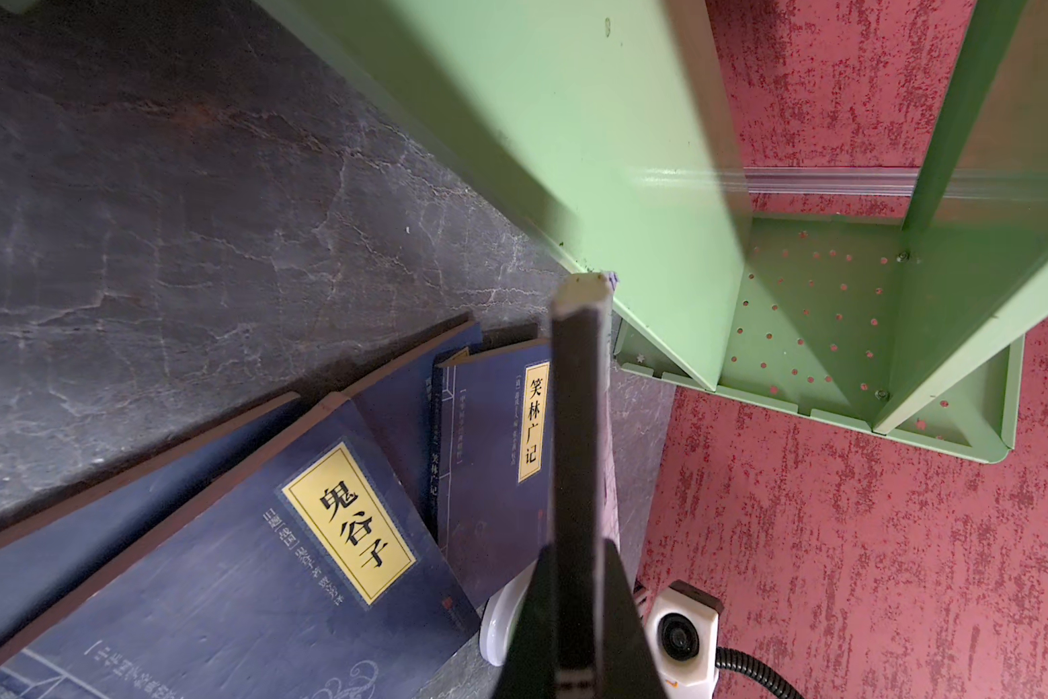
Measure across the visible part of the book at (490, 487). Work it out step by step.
Real size ≈ 18.7 cm
Opposite edges: (487, 598), (495, 349)
Size in the image = sqrt((495 - 487)^2 + (598 - 349)^2) = 249 px
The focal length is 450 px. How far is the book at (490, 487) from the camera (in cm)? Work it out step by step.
Depth = focal length * real size / size in the image = 450 * 18.7 / 249 = 33.8 cm
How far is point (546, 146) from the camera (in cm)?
16.8
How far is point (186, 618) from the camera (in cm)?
18.2
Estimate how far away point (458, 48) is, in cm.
12.7
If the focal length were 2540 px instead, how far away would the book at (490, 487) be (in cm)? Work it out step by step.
Depth = focal length * real size / size in the image = 2540 * 18.7 / 249 = 190.8 cm
